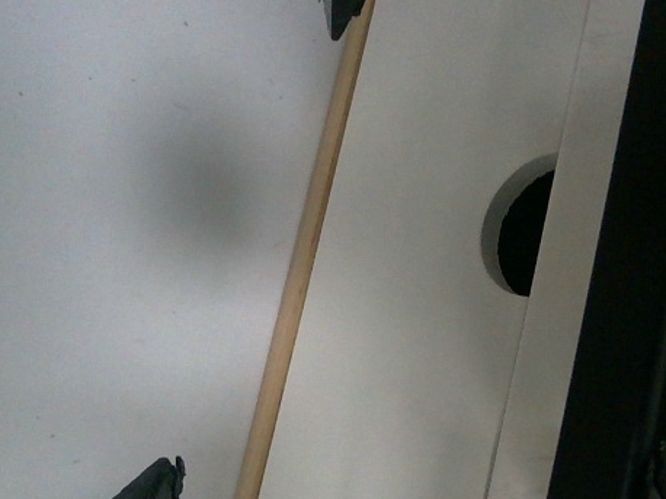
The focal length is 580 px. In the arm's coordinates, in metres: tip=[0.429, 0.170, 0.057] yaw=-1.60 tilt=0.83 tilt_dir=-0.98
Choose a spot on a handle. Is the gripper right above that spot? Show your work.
Handle: at (634, 339)
Spot straight below the gripper: (94, 363)
Offset right in the image ~ 0.024 m
Offset up in the image ~ 0.023 m
Image right, in the arm's axes = (cos(yaw), sin(yaw)) = (cos(-1.60), sin(-1.60)) = (-0.029, -1.000)
Image up, in the arm's axes = (-sin(yaw), cos(yaw)) = (1.000, -0.029)
Move = offset right * image right + offset up * image up = 0.024 * (-0.029, -1.000) + 0.023 * (1.000, -0.029) = (0.022, -0.025) m
Goal = tip + move = (0.429, 0.170) + (0.022, -0.025) = (0.451, 0.145) m
Length of the move = sqrt(0.022**2 + (-0.025)**2) = 0.033 m
Lined up (within 0.02 m)? 0.033 >= 0.02, so no
